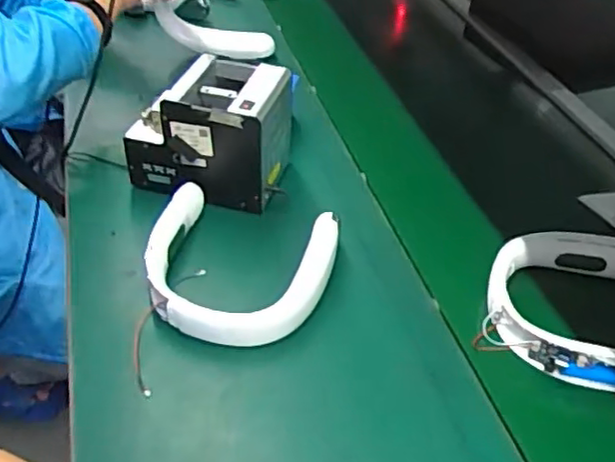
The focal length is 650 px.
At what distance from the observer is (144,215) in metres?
0.817

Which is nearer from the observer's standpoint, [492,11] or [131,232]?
[131,232]

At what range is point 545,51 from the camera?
139.7cm

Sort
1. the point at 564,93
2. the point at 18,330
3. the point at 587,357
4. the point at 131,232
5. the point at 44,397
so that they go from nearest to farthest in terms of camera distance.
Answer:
the point at 587,357 < the point at 131,232 < the point at 18,330 < the point at 564,93 < the point at 44,397

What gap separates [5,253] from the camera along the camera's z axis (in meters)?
1.016

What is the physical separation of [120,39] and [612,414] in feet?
3.306

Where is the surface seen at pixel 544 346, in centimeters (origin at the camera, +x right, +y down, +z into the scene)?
(24.8, 12.1, 66.9)

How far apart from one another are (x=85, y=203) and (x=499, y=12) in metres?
0.999

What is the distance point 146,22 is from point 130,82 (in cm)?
20.3

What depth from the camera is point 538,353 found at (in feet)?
2.218

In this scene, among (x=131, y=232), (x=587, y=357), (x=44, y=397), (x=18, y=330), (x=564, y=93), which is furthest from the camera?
(x=44, y=397)

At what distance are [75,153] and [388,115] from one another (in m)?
0.517

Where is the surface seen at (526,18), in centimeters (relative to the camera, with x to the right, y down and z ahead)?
(47.6, -46.1, 139.0)

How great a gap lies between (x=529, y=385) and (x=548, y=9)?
3.183 ft

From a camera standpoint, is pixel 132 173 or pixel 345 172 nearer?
pixel 132 173

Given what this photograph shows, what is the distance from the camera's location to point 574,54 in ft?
4.477

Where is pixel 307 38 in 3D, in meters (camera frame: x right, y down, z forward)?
(-0.001, -0.377, 1.268)

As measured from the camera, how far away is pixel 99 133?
0.932 meters

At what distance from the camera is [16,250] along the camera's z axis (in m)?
1.029

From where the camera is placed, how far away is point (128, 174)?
2.915ft

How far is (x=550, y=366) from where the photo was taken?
67.5cm

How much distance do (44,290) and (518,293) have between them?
28.65 inches

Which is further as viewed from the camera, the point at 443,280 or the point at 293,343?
the point at 443,280
